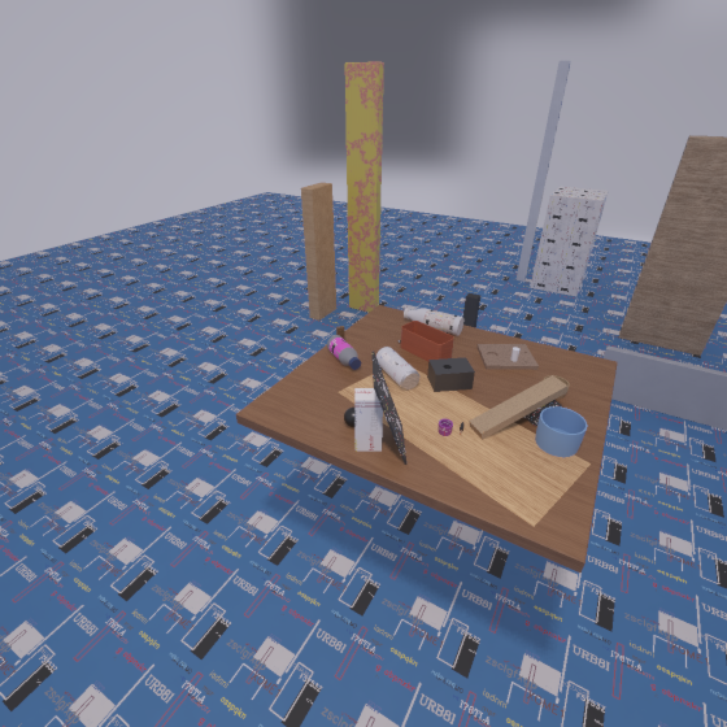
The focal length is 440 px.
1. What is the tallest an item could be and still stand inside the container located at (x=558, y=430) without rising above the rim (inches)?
2.1 in.
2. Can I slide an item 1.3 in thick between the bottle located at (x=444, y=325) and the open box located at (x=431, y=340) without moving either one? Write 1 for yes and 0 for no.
1
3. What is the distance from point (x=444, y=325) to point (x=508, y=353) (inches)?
7.8 in.
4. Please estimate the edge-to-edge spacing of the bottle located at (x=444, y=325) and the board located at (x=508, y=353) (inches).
2.8 in.
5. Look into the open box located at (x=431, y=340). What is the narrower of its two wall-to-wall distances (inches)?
2.4 in.
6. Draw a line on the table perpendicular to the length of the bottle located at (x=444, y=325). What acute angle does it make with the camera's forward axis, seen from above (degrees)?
30°.
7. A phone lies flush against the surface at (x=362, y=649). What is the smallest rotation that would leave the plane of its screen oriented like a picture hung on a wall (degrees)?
90°.
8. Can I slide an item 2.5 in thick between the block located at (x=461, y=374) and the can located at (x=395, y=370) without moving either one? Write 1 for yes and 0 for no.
0
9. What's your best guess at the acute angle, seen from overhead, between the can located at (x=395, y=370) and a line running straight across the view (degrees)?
63°.
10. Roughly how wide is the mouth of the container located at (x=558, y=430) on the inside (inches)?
3.2 in.
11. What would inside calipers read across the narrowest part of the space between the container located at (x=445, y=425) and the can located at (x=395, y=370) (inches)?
5.7 in.
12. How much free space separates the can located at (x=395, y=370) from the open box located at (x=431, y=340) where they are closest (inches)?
2.8 in.
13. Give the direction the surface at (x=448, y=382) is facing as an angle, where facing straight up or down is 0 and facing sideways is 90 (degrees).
90°.
